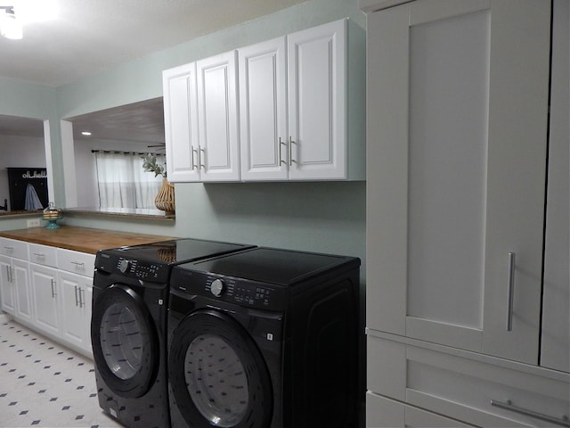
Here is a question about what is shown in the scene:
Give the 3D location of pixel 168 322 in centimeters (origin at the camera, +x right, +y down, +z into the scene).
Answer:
(-54, 50, 178)

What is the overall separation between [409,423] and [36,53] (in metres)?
3.36

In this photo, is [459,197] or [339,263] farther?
[339,263]

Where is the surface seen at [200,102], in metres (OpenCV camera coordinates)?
(-0.48, -0.63, 2.17)

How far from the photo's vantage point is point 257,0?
2078 mm

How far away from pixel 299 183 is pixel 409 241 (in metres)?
1.11

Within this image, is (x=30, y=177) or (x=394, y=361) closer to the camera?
(x=394, y=361)

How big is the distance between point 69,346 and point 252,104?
2483 millimetres

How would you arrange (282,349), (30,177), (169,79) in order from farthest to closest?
(30,177)
(169,79)
(282,349)

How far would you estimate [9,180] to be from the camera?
7.10 metres

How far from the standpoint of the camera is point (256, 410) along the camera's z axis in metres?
1.48

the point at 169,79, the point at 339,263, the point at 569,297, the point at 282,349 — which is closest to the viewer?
the point at 569,297

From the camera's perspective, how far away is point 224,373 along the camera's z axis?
1.62 m

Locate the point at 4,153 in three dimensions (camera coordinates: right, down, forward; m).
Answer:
(-5.17, -1.11, 7.06)

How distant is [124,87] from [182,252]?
5.75ft

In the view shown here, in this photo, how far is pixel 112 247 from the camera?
8.36ft

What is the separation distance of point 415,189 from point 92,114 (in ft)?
11.1

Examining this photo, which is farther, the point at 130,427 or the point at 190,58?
the point at 190,58

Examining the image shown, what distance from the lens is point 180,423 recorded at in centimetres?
177

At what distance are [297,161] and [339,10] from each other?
0.85 m

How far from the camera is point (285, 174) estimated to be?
1.88 meters

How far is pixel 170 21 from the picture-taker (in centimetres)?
234

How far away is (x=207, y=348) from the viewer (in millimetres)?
1658
